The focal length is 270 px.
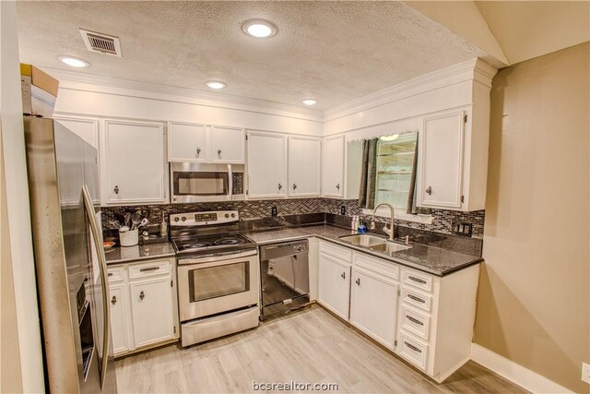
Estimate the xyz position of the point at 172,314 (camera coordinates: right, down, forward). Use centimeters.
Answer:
(-113, 109, 247)

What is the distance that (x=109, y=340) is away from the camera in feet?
3.62

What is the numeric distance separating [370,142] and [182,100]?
2.07 m

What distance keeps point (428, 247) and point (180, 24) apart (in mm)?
2681

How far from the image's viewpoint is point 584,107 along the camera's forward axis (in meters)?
1.76

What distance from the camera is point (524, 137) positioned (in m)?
2.04

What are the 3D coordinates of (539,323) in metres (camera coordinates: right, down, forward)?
(1.82, 0.94, 1.98)

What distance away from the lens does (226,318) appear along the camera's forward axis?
261 cm

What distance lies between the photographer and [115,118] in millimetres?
2447

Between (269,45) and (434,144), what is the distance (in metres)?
1.57

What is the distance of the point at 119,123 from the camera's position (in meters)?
2.46

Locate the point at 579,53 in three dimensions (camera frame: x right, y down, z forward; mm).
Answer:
(1888, -949, 1770)

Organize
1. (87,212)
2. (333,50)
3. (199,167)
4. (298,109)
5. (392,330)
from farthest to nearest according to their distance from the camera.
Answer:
(298,109), (199,167), (392,330), (333,50), (87,212)

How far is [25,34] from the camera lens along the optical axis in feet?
5.37

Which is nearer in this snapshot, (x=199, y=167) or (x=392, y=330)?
(x=392, y=330)

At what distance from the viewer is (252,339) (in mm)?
2645

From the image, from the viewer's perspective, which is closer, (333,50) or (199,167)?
(333,50)

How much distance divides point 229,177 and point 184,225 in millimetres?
721

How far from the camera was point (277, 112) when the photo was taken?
128 inches

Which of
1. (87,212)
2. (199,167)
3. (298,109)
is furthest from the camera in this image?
(298,109)

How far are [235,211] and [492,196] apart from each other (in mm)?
2595

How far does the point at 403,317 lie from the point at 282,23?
2342mm

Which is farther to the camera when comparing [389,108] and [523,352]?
[389,108]
